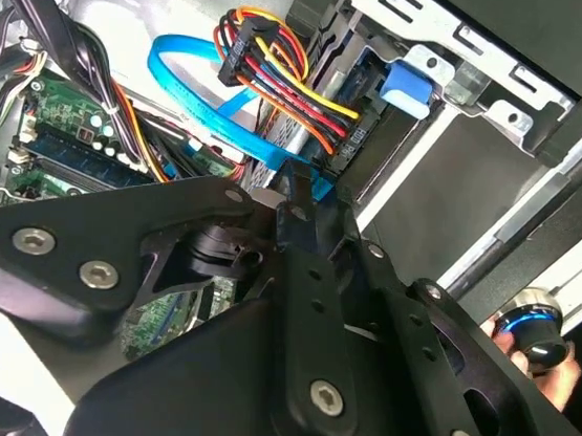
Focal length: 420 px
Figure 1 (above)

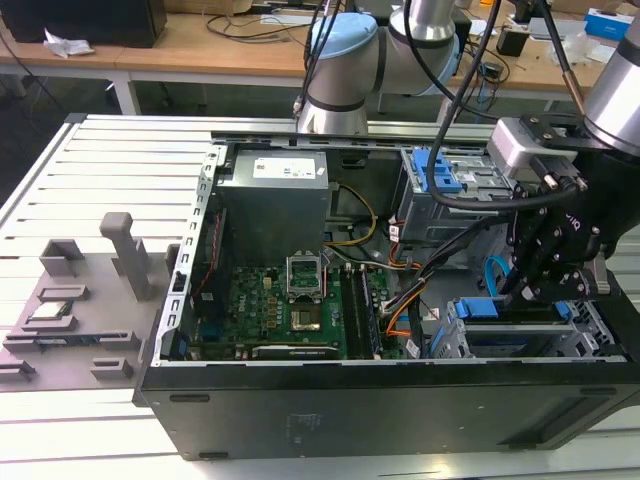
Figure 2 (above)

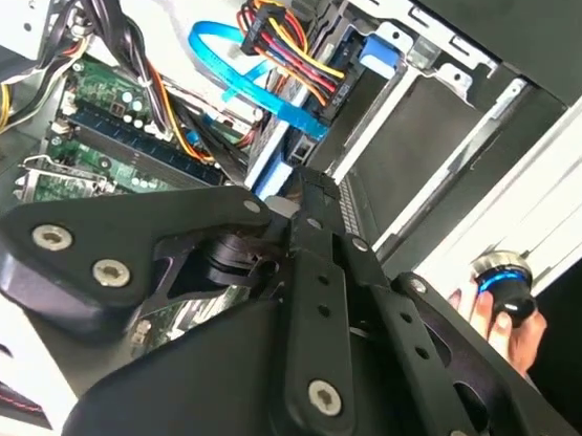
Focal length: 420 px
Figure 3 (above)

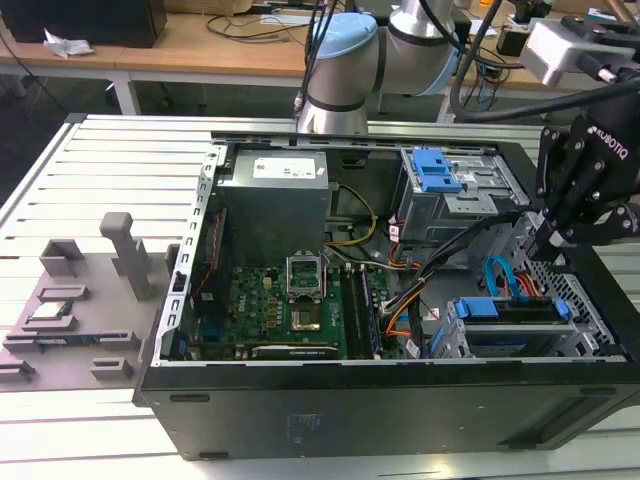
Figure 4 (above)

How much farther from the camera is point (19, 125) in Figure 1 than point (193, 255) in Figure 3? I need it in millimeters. 181 mm
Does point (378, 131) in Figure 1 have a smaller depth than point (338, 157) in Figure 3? yes
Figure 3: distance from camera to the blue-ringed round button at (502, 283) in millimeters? approximately 434 mm
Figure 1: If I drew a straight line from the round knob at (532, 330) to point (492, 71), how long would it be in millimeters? approximately 334 mm
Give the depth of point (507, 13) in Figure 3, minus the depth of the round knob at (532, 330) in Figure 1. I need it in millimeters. -213 mm
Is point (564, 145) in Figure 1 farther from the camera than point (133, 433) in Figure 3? yes
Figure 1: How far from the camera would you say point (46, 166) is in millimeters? approximately 287 mm
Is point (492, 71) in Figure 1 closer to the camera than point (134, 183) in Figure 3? yes
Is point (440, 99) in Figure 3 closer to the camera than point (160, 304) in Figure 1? yes
